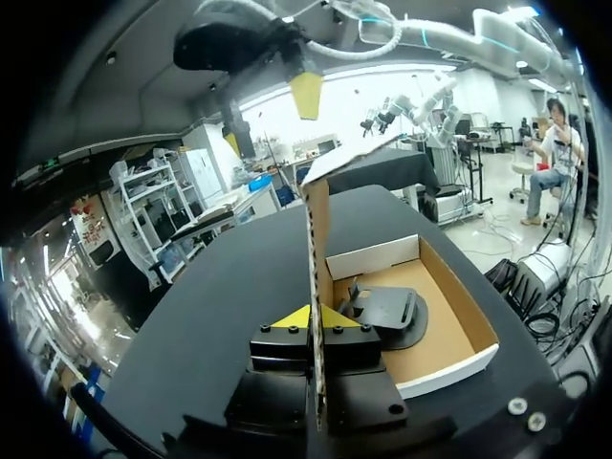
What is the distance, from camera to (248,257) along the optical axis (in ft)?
1.621

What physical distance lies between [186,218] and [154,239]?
32.89 inches

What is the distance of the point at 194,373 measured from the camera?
0.660 feet

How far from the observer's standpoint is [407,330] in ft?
0.588

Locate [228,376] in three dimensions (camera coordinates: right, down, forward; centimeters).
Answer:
(-11.0, 17.7, 19.3)

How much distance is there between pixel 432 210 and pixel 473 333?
1.637 m

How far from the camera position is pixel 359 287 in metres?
0.238

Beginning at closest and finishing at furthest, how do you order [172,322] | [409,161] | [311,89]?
[311,89], [172,322], [409,161]

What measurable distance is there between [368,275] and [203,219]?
1444 millimetres

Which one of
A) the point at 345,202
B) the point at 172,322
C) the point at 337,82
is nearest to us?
the point at 172,322

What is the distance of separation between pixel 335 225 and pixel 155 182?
3319 mm

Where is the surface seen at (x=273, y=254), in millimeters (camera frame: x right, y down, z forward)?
(-95, 43, 462)

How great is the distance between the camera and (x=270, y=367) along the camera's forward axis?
0.208ft

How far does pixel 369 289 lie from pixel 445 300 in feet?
0.317

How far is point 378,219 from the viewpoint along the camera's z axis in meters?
0.446

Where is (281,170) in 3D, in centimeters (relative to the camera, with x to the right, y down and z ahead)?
(-73.4, -145.2, 424.9)

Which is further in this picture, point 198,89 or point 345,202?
point 198,89

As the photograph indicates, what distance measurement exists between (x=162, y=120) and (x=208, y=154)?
1406 millimetres

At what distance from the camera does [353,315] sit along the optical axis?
0.204 metres

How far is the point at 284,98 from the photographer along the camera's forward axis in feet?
12.329

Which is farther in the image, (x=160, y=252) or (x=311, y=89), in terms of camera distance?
(x=160, y=252)

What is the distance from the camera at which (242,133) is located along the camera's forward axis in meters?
0.204

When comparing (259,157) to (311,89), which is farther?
(259,157)
